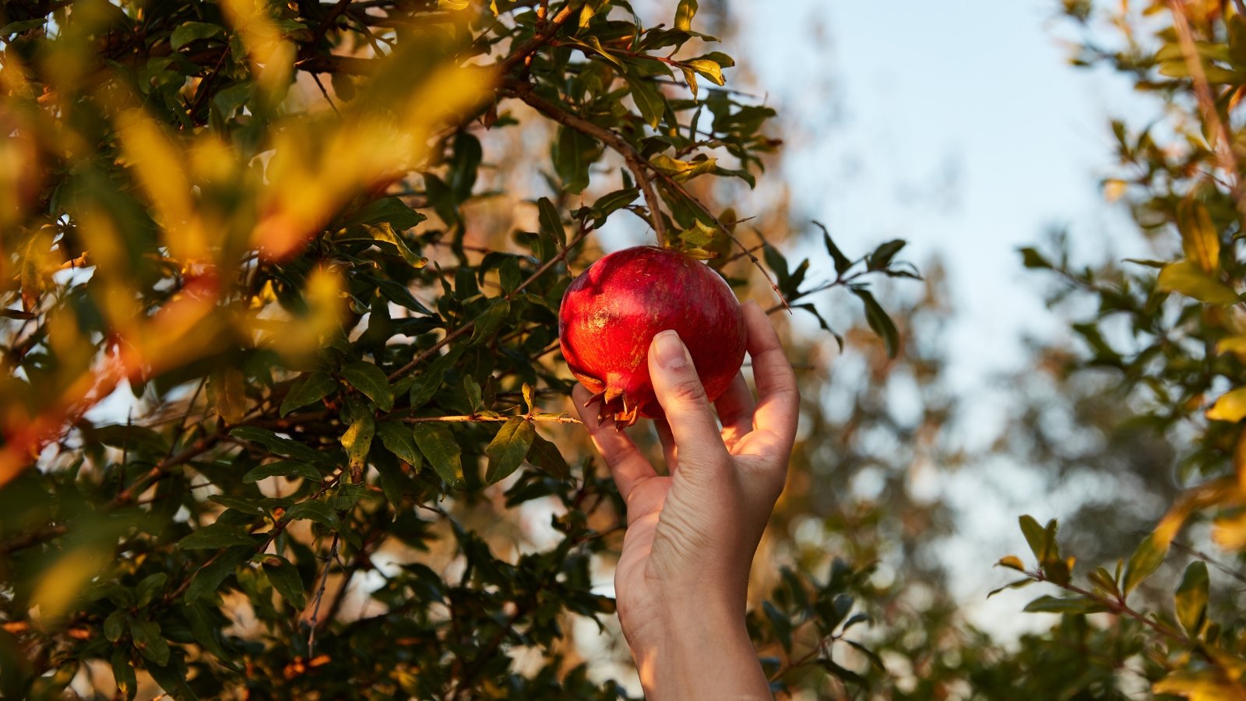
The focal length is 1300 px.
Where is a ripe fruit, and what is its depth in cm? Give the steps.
Position in the image: (638, 315)
Edges: (564, 348), (738, 306)
Apparent size = √((738 - 564)² + (348 - 306)²) = 179 px
True size ≈ 8.2 cm
Distance = focal length · true size / apparent size = 1300 · 8.2 / 179 = 59.6 cm
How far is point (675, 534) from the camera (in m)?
0.620
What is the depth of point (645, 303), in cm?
58.0
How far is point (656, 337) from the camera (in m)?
0.578
